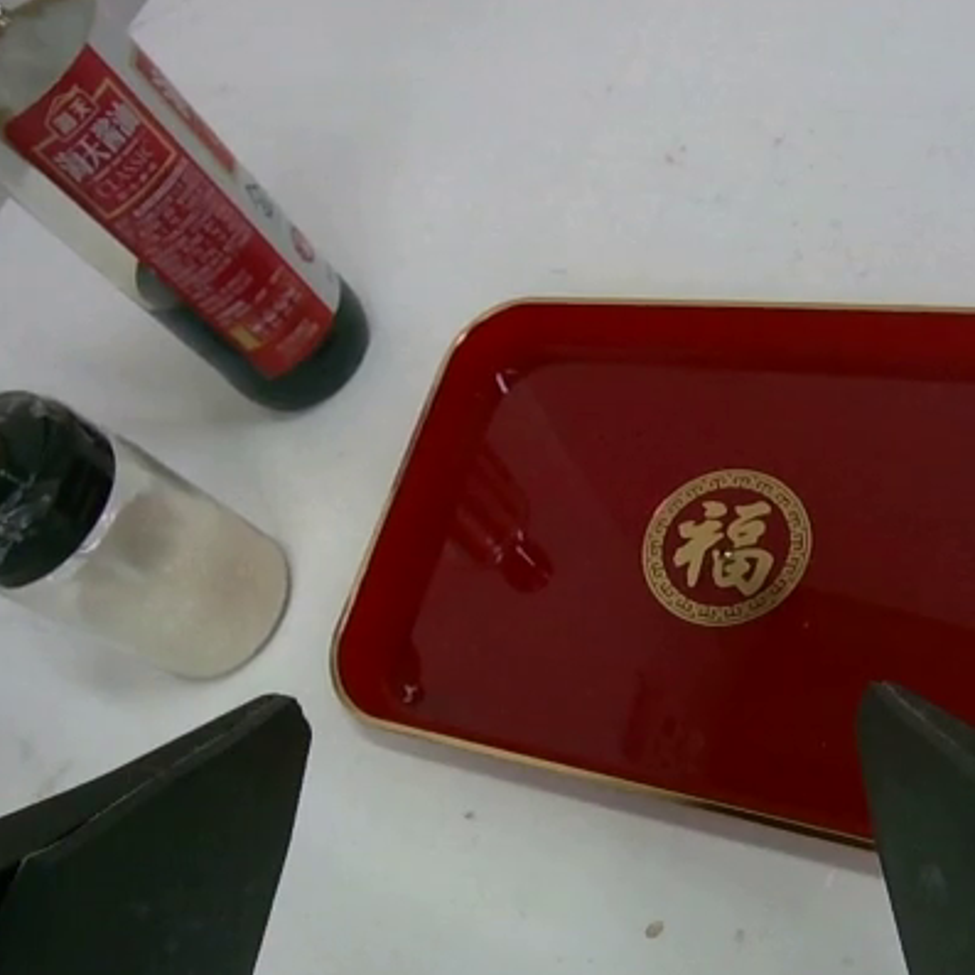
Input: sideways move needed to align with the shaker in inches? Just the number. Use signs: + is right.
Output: -6.1
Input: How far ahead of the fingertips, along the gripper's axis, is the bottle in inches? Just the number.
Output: 8.5
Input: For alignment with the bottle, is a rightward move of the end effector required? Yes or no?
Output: no
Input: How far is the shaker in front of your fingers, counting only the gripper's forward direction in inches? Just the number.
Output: 4.6
